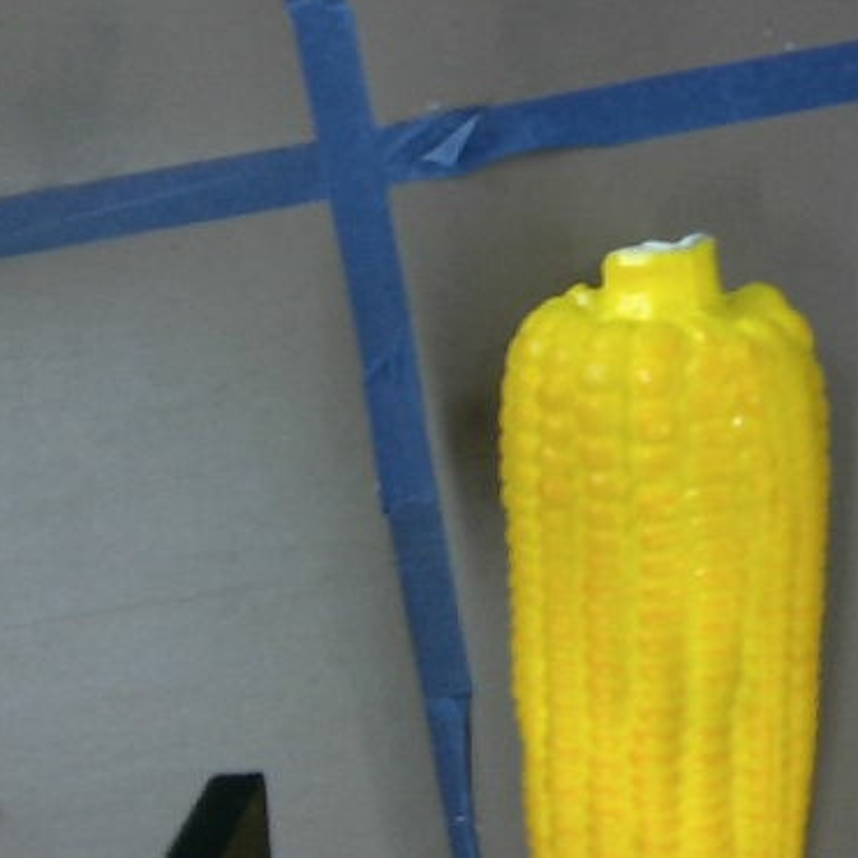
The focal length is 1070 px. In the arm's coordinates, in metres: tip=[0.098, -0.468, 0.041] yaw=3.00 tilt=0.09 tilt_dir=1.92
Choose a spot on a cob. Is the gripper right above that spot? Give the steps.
Cob: pixel (667, 632)
Spot straight below the gripper: (584, 770)
Gap right in the picture ≈ 0.012 m
Gap up in the picture ≈ 0.025 m
Picture right, in the arm's axes = (cos(yaw), sin(yaw)) = (cos(3.00), sin(3.00)) = (-0.990, 0.141)
Picture up, in the arm's axes = (-sin(yaw), cos(yaw)) = (-0.141, -0.990)
Move = gap right × picture right + gap up × picture up = 0.012 × (-0.990, 0.141) + 0.025 × (-0.141, -0.990) = (-0.015, -0.023) m
New position = tip + move = (0.098, -0.468) + (-0.015, -0.023) = (0.083, -0.491) m
Distance to move = √((-0.015)² + (-0.023)²) = 0.027 m
Lined up (within 0.02 m)? 0.027 ≥ 0.02, so no
